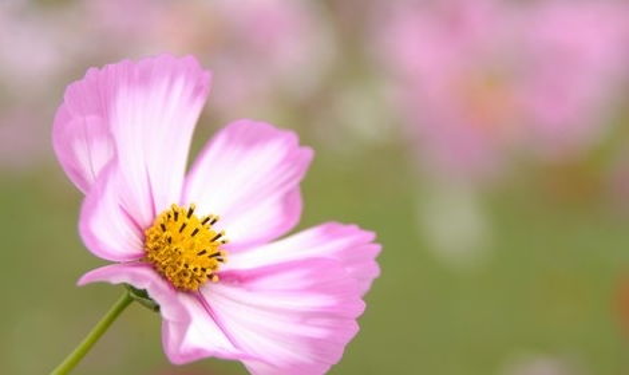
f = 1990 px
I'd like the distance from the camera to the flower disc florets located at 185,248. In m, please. 0.332 metres
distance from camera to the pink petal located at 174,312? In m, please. 0.296 metres
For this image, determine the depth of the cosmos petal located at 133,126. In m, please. 0.318 metres
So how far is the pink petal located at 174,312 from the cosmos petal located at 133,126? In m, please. 0.037 metres
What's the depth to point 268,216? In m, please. 0.344 metres
